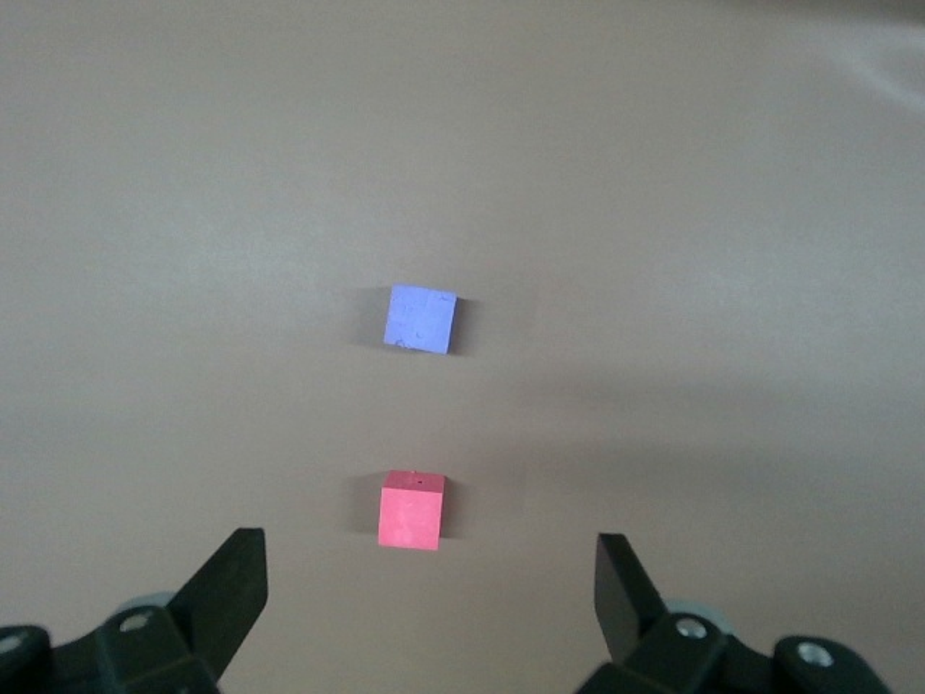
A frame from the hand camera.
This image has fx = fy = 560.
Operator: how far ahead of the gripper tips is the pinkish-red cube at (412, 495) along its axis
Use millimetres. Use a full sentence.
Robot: The forward offset of the pinkish-red cube at (412, 495) from the gripper's fingertips along the gripper's axis is 374 mm.
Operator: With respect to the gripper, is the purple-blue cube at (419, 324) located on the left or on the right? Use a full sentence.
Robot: In this image, the purple-blue cube at (419, 324) sits on the gripper's left.
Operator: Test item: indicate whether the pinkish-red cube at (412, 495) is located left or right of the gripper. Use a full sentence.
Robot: The lateral correction needed for the pinkish-red cube at (412, 495) is to the left.
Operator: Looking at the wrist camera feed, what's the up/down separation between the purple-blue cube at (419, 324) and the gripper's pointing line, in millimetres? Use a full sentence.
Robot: Viewed through the wrist-mounted camera, the purple-blue cube at (419, 324) is displaced vertically from the gripper's boresight by 57 mm up.
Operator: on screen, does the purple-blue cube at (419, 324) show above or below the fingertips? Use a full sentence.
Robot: In the 2D image, the purple-blue cube at (419, 324) is above the fingertips.
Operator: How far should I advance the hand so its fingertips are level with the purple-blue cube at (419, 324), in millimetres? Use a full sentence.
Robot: To be level with the purple-blue cube at (419, 324), the gripper must still advance 378 mm.
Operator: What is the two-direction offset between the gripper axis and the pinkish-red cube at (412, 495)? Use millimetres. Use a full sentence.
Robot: It's 43 mm left and 109 mm down in the gripper's frame.
